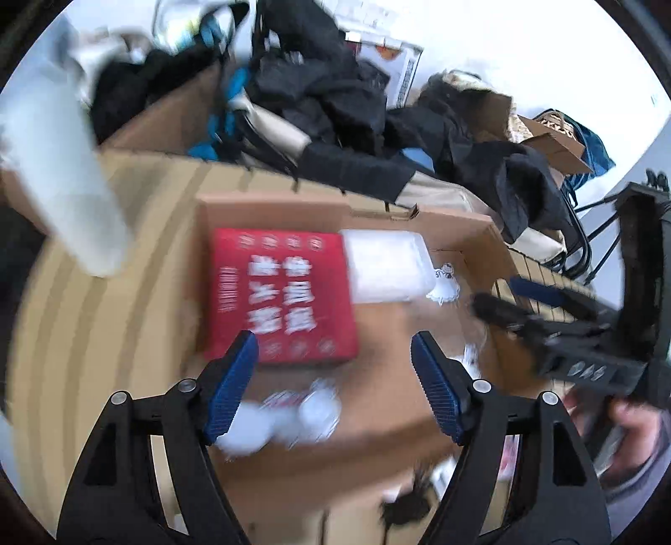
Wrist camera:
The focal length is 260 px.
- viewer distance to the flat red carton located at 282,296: 18 centimeters
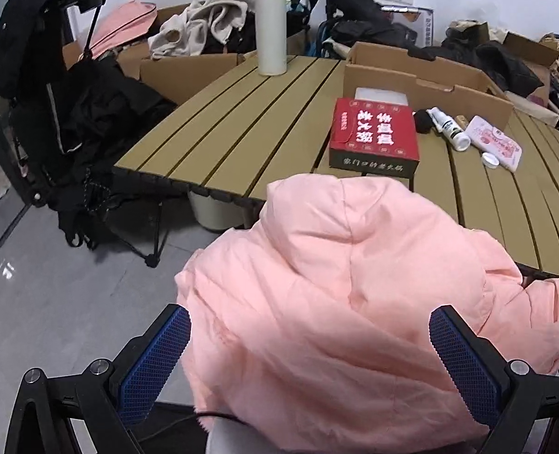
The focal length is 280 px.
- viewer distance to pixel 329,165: 33 centimeters
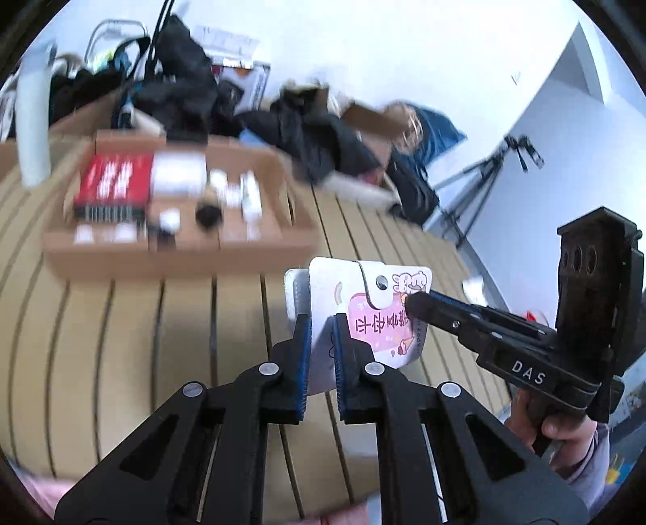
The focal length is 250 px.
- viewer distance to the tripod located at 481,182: 99 centimeters
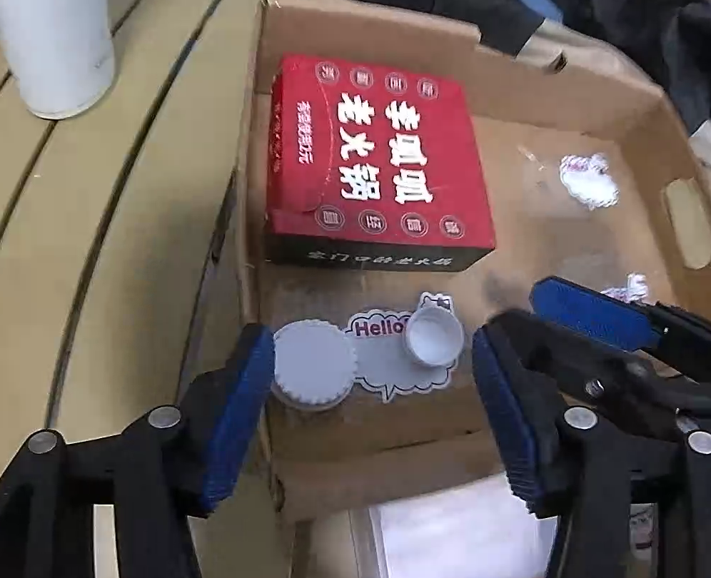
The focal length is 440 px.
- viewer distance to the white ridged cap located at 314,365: 18 centimeters
